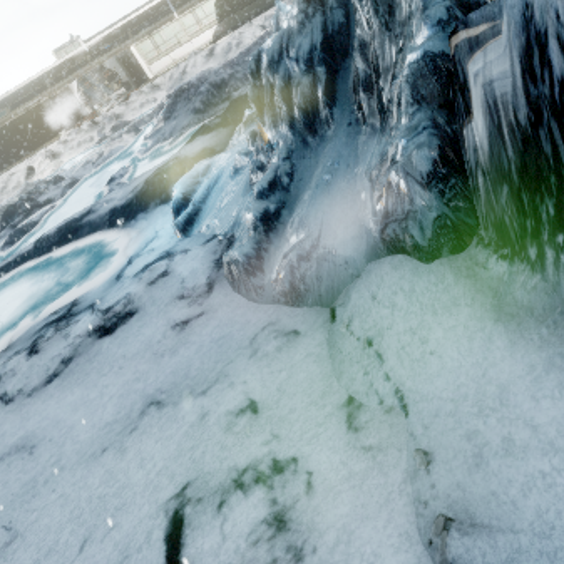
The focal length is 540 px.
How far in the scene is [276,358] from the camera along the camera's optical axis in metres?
7.58

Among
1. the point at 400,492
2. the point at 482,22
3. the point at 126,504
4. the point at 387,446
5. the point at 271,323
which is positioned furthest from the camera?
the point at 271,323

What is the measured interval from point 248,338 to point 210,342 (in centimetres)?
84

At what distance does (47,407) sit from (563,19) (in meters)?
9.63

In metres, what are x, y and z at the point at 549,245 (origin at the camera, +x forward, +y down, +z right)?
(4.94, -0.37, 2.39)

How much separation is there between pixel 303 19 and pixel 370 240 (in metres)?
3.98

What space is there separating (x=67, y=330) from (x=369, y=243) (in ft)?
23.7

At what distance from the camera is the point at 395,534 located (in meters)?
4.98

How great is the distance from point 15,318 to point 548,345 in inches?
572

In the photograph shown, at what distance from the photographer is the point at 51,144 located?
37580mm

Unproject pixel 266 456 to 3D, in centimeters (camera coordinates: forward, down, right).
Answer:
(627, 182, -18)

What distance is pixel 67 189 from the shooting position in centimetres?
2526

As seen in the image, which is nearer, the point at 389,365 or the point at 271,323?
the point at 389,365

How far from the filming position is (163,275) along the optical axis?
11166 millimetres

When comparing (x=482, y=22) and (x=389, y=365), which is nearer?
(x=482, y=22)

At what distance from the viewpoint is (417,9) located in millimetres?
5678

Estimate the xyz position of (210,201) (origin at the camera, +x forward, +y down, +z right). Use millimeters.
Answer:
(12882, -2017, -1777)

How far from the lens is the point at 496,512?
4.48 metres

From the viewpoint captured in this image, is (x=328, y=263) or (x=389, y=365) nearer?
(x=389, y=365)

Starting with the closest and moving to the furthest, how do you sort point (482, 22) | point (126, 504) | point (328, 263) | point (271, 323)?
point (482, 22)
point (126, 504)
point (328, 263)
point (271, 323)

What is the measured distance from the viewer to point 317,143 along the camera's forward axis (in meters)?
8.28

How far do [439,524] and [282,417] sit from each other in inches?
92.1

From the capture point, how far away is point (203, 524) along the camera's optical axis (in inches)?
235
